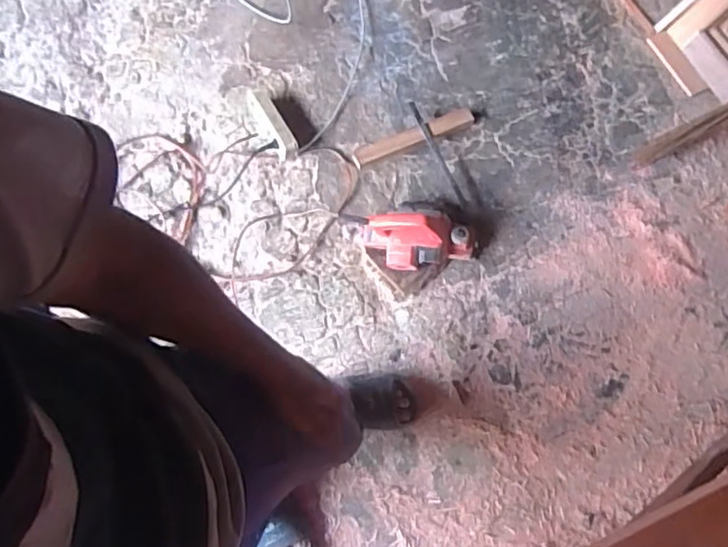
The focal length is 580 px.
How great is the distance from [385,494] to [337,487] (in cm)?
10.5

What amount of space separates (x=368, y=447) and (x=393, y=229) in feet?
1.576

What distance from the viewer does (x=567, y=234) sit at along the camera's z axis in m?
1.397

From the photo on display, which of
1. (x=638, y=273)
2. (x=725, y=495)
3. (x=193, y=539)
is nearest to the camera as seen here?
(x=193, y=539)

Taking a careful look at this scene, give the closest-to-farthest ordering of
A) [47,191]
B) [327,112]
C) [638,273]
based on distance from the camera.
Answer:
1. [47,191]
2. [638,273]
3. [327,112]

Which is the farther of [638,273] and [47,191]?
[638,273]

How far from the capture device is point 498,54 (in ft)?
5.059

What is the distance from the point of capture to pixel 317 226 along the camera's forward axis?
143.7 centimetres

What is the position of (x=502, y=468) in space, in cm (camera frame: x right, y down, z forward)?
(30.4, 41.5, 126.8)

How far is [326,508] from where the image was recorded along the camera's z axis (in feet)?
4.209

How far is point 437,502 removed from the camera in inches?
49.76

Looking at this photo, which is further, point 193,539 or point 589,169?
point 589,169

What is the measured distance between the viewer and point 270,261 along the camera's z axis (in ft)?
4.714

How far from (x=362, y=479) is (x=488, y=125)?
912 millimetres

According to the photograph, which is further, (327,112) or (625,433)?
(327,112)

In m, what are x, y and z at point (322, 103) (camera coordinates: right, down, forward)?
(-0.105, -0.453, 1.534)

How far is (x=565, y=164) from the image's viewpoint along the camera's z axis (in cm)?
144.4

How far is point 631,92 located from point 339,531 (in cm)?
130.0

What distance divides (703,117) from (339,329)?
1065 millimetres

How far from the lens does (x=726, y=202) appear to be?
139.5cm

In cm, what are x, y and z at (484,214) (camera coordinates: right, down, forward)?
(30.5, -15.1, 142.8)

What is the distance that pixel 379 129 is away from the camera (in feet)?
4.883

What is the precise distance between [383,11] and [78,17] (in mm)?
857
